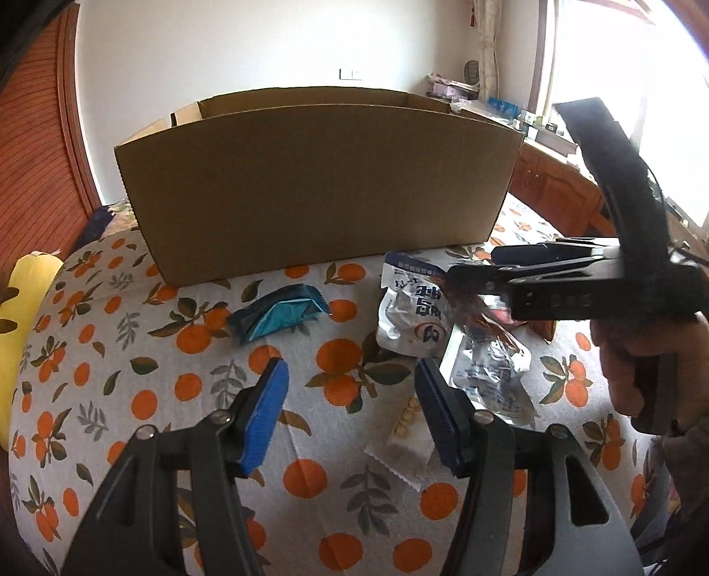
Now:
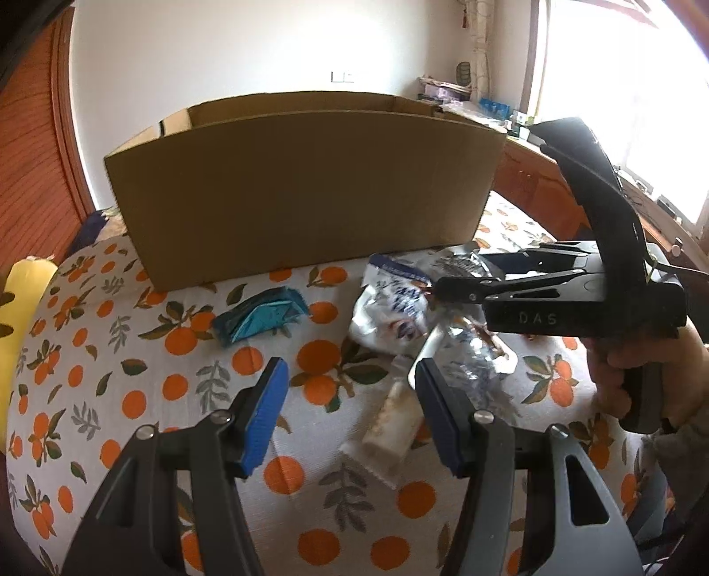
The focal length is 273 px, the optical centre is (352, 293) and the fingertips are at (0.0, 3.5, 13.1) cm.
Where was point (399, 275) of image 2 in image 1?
[415, 272]
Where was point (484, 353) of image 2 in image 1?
[503, 353]
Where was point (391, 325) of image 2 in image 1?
[417, 329]
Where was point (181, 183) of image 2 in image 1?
[195, 174]
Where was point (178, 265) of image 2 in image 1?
[191, 260]
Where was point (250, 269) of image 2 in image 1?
[265, 265]
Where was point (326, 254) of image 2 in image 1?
[342, 251]
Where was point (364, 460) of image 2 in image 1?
[389, 462]
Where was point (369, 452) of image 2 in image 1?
[394, 454]
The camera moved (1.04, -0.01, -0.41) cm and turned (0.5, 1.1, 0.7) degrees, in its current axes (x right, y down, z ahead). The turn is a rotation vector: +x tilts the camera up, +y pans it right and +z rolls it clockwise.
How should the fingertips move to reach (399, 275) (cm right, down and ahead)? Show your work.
In image 1: (415, 272)
Lens distortion: too large to triangulate
Depth ≈ 19.6 cm
Right of the camera = (x - centre x) * depth / focal length = (399 - 352) * 19.6 / 273 = 3.4 cm
Down from the camera = (y - centre y) * depth / focal length = (275 - 293) * 19.6 / 273 = -1.3 cm
From the fingertips = (right, down, depth) - fingertips = (3.4, -1.3, 19.6) - (0.0, 3.5, 13.1) = (3.4, -4.8, 6.5) cm
Between the fingers? no
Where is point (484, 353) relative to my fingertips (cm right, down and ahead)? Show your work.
In image 1: (503, 353)
Lens distortion: too large to triangulate
Depth ≈ 15.1 cm
Right of the camera ≈ 8.0 cm
Down from the camera ≈ 3.6 cm
From the fingertips = (right, down, depth) - fingertips = (8.0, 3.6, 15.1) - (0.0, 3.5, 13.1) = (8.0, 0.1, 2.0) cm
Between the fingers? no
